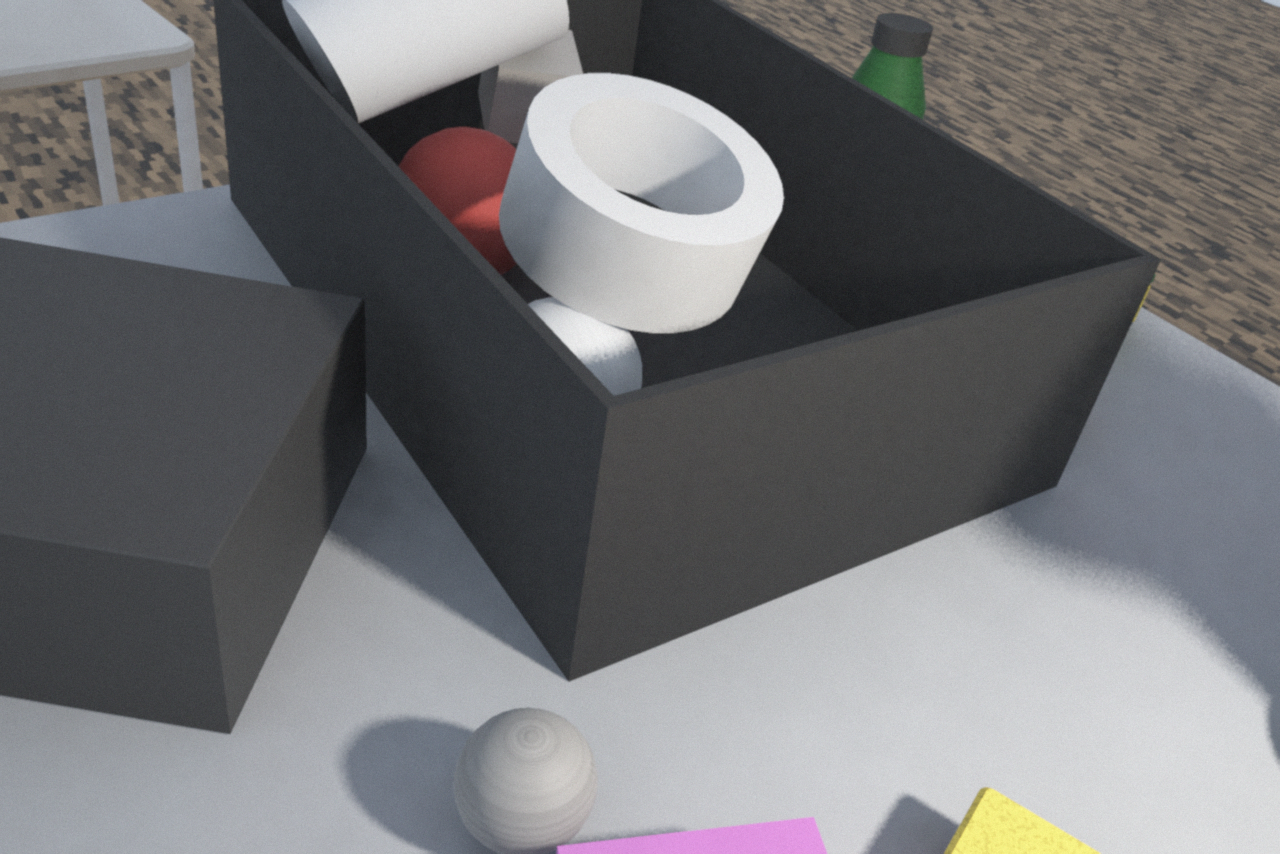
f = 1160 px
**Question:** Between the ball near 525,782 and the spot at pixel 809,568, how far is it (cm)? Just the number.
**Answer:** 16.6

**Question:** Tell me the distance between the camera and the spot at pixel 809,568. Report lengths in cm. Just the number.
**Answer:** 45.2

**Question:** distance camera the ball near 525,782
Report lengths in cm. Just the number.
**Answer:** 32.5

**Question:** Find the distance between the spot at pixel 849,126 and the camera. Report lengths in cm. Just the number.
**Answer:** 58.4

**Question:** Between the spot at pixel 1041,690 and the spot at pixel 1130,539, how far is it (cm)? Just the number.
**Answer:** 11.4

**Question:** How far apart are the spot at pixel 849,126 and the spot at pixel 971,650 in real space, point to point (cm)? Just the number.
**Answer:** 27.7

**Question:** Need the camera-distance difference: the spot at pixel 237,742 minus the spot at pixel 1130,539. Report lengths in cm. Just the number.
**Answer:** -14.2

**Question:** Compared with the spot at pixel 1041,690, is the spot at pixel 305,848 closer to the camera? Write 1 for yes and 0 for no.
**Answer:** 1

